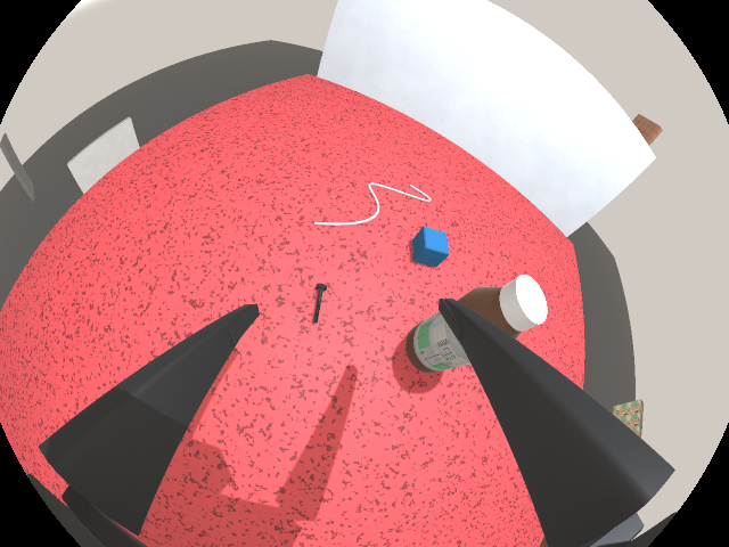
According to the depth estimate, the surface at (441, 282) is 252 mm from the camera.
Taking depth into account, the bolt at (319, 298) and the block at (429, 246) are 115 mm apart.
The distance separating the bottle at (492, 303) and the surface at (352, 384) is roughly 120 mm.
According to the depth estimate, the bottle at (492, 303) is 126 mm from the camera.
